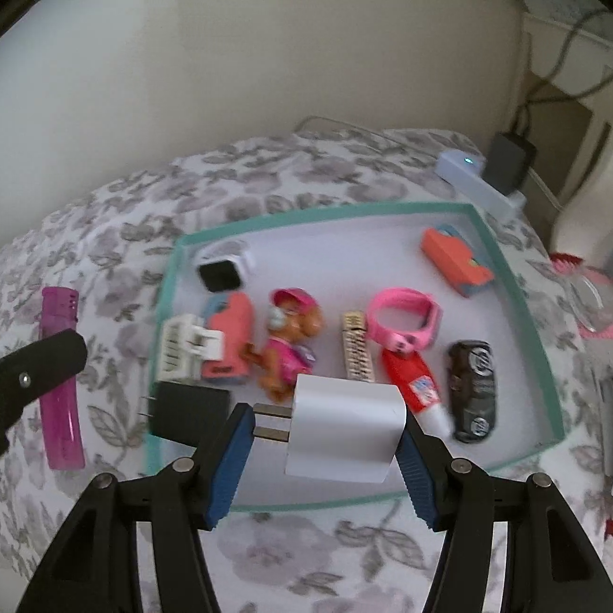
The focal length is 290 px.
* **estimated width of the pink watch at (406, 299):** 1.9 in
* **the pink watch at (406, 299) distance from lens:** 8.2 in
